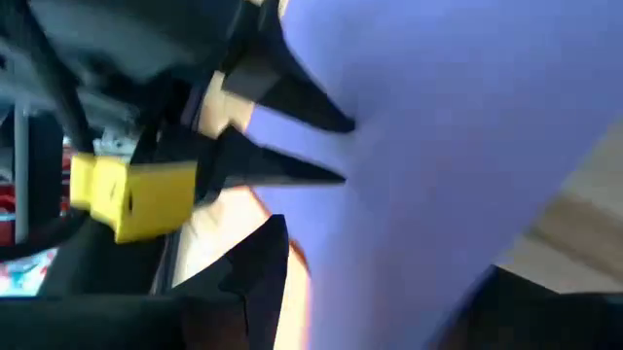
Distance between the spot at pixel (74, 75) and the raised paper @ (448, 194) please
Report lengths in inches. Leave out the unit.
5.9

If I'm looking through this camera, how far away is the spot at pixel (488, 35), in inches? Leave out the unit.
4.8

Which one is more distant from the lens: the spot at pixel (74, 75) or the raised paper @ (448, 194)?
raised paper @ (448, 194)

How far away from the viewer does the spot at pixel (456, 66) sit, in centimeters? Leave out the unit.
13.3

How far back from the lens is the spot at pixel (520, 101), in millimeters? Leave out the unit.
114

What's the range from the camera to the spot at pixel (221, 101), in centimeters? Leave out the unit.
30.9

